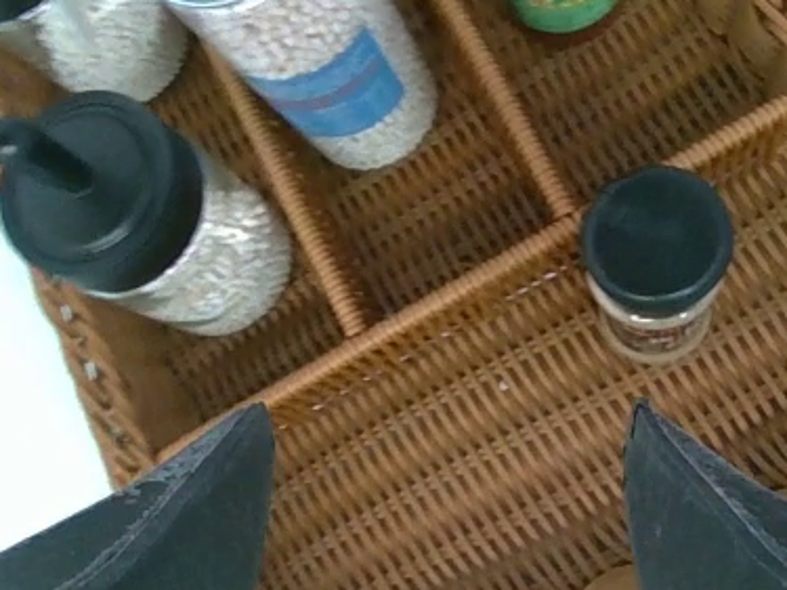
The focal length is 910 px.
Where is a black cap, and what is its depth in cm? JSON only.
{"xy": [653, 223], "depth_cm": 24.6}
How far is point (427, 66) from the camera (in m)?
0.365
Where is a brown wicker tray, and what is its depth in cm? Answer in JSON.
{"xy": [443, 387], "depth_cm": 35.9}
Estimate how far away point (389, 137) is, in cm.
35.5
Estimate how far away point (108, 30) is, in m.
0.365
